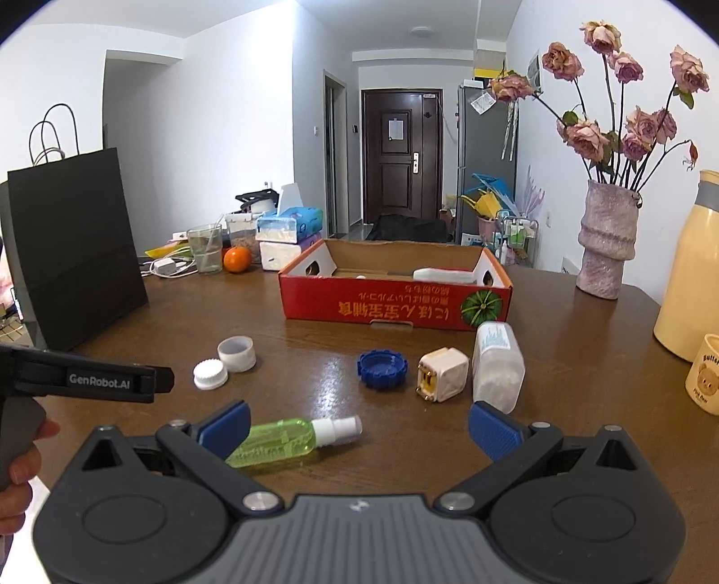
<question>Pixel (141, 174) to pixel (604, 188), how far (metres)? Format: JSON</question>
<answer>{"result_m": 4.37}</answer>
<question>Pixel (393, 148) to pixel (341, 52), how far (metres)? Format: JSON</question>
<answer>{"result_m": 1.65}</answer>
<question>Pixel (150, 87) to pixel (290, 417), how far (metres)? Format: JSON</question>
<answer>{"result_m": 4.33}</answer>
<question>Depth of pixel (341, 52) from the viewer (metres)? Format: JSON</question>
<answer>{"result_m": 3.24}</answer>
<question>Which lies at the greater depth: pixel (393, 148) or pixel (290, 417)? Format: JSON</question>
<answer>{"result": "pixel (393, 148)"}</answer>
